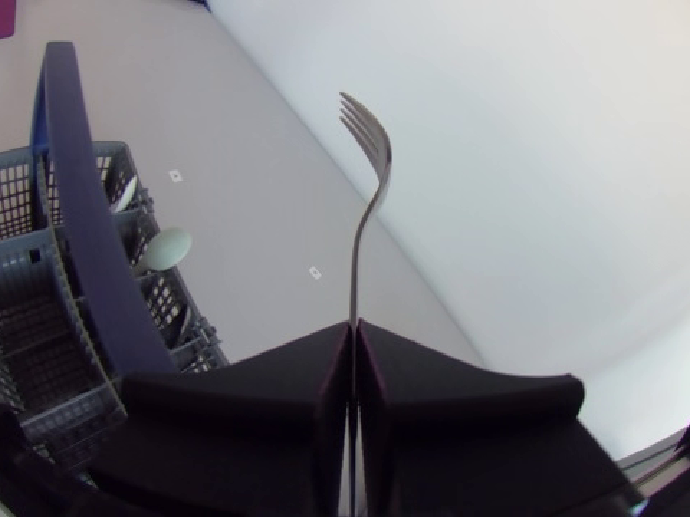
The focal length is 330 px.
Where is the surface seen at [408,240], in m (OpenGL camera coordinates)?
(0.137, 0.038, -0.691)

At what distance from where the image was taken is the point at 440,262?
68.0 centimetres

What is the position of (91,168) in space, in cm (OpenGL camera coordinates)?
(-8.3, 2.8, -8.0)

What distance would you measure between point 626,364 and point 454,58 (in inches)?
32.26

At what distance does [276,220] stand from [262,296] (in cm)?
13.1

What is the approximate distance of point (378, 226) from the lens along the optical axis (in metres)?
0.679

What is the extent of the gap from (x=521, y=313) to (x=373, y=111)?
540mm

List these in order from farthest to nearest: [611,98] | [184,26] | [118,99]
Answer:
[184,26]
[611,98]
[118,99]

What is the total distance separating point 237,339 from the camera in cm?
32.9

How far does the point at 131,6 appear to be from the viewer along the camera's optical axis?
0.424 meters

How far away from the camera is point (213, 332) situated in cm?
19.2

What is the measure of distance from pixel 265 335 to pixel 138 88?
1.338 feet

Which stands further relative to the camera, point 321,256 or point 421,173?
point 421,173

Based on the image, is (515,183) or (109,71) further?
(515,183)

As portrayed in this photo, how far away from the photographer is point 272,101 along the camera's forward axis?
2.063 feet

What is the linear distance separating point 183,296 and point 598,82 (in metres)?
0.693

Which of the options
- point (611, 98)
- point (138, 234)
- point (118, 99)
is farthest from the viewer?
point (611, 98)

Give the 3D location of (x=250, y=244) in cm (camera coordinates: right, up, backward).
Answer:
(-12.1, 1.7, -40.8)

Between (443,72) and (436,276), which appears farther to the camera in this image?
(436,276)

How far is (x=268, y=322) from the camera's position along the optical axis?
36.9 cm

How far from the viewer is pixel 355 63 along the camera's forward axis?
1.915 feet

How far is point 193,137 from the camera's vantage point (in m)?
0.418

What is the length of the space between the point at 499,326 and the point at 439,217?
0.956 ft
